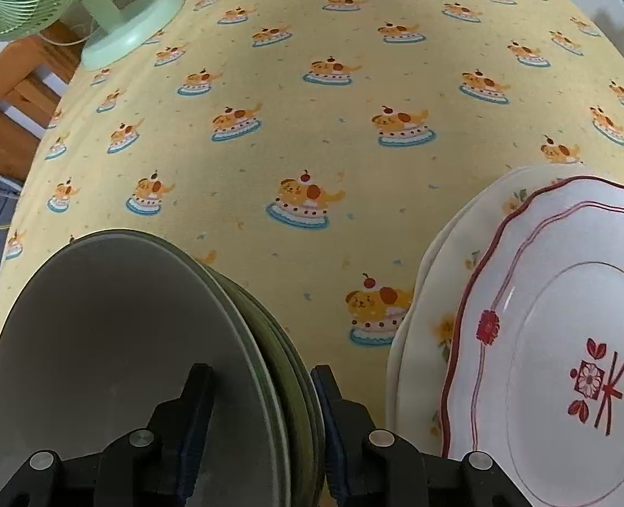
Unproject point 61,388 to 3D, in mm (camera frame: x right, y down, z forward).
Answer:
(-99, 52, 98)

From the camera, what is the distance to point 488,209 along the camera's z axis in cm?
12.7

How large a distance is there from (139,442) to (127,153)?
9.94 inches

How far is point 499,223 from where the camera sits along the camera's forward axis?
0.405 ft

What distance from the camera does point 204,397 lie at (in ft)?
0.291

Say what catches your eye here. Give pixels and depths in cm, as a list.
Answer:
- yellow tablecloth [317,107]: 21.7 cm

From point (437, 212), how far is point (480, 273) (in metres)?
0.071

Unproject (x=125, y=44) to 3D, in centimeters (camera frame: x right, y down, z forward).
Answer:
(-22.1, -27.8, 32.0)

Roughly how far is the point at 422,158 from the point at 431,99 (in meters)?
0.055

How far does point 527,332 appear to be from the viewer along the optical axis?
11.9 cm

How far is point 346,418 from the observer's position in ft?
0.277

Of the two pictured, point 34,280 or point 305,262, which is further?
point 305,262

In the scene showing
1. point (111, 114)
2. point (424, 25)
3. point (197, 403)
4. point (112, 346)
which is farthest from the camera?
point (111, 114)

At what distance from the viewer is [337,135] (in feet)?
0.673

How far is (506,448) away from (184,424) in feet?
0.395

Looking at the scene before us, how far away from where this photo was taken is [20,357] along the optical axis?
86 millimetres

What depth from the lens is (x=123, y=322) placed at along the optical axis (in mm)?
102

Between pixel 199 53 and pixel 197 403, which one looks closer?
pixel 197 403
